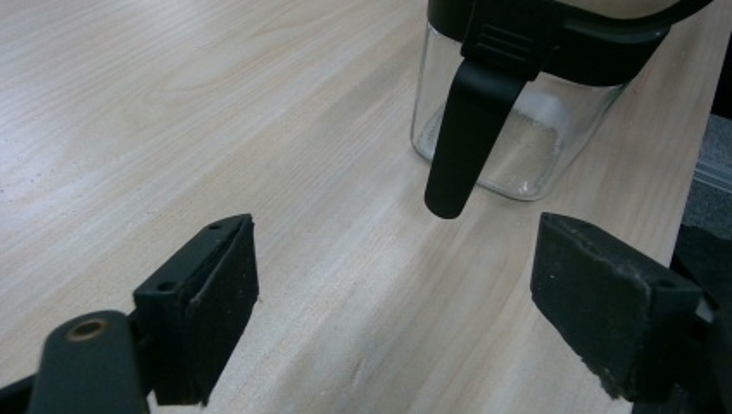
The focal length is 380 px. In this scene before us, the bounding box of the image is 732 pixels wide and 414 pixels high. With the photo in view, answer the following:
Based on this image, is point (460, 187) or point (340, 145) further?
point (340, 145)

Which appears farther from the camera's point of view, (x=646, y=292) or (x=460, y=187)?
(x=460, y=187)

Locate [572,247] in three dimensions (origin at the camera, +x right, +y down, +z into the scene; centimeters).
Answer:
(4.6, 0.9, 8.4)

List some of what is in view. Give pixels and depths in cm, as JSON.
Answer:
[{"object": "jar", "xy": [520, 130], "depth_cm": 14.1}]

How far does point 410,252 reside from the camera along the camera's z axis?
15.7cm

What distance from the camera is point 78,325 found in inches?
2.42

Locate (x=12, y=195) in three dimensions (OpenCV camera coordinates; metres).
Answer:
(-0.158, -0.005, 0.166)

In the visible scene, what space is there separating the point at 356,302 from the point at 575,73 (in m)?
0.107

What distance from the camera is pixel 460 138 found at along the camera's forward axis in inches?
4.73

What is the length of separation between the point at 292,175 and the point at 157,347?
4.80 inches

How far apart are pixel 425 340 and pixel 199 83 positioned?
18.5cm

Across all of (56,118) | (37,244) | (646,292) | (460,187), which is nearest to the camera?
(646,292)

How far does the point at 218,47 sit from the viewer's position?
0.236 meters

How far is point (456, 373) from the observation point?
0.427 feet

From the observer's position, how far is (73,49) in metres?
0.230

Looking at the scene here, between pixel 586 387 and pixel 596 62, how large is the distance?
10.7 centimetres

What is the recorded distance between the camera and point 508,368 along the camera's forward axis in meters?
0.132

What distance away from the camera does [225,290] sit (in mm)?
76
